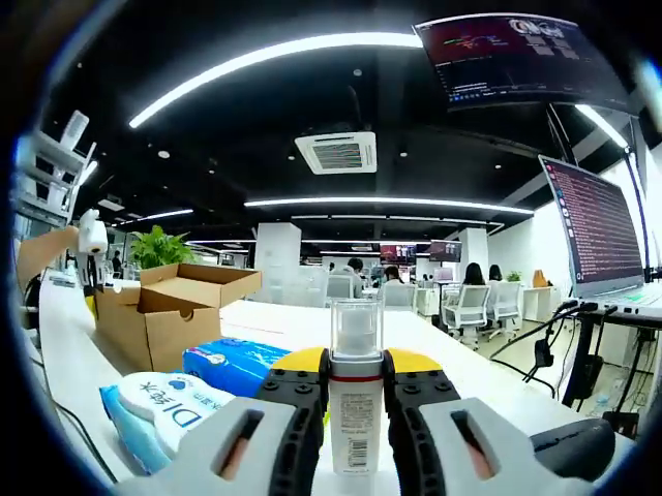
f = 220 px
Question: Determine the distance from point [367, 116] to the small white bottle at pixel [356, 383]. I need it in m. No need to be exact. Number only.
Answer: 2.6

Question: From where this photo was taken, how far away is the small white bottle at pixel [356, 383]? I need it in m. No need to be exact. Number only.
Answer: 0.1

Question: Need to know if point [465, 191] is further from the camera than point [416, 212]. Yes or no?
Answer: no

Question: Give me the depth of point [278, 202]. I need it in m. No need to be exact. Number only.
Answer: 4.0

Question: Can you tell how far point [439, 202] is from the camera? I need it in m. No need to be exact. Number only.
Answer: 3.9

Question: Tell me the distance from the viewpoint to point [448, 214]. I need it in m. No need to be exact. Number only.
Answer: 4.6

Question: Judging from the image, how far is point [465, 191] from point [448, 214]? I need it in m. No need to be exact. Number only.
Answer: 1.0

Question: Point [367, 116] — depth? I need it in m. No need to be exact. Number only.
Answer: 2.1

